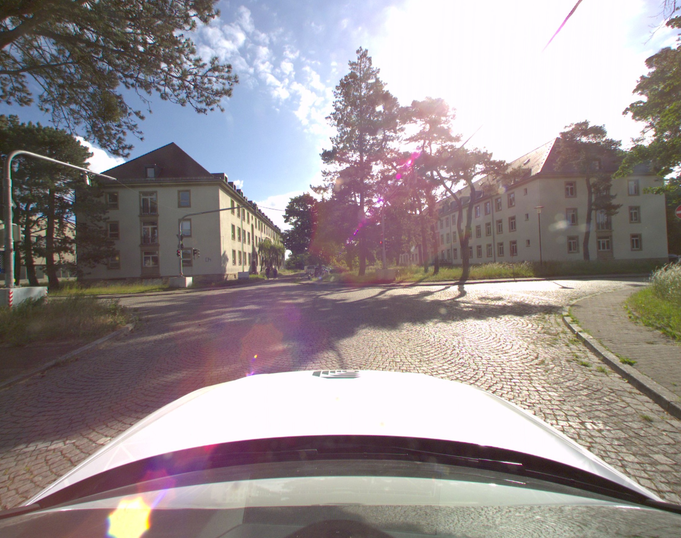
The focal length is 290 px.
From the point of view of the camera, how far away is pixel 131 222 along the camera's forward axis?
32.8m

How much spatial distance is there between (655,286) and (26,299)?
787 inches

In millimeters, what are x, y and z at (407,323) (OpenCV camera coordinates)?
(1680, 1363, 7334)

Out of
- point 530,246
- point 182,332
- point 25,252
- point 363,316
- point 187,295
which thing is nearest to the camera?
point 182,332

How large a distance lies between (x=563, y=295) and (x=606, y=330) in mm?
7459

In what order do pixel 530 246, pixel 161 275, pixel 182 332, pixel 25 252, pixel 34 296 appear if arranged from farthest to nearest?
pixel 530 246 → pixel 161 275 → pixel 25 252 → pixel 34 296 → pixel 182 332

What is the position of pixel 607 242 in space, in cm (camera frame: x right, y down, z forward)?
(3407, -333, 3767)

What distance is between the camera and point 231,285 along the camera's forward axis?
3049 centimetres

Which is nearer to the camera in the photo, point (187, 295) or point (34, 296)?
point (34, 296)

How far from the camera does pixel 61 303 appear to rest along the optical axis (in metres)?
10.2

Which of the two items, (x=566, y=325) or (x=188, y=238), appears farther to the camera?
(x=188, y=238)

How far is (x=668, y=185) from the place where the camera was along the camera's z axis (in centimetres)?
1289

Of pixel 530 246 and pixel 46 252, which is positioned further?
pixel 530 246

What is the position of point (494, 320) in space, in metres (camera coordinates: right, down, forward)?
(4.03, 1.33, 7.66)

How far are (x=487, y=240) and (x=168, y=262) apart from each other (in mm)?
47740

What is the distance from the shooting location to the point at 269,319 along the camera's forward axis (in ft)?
27.2

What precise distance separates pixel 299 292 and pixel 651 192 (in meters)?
18.9

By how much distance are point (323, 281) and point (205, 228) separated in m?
16.8

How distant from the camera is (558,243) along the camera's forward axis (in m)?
37.0

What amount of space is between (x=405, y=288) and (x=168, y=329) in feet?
42.8

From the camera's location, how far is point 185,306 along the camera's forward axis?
1230 centimetres

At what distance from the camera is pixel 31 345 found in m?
5.81

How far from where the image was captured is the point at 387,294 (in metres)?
14.3
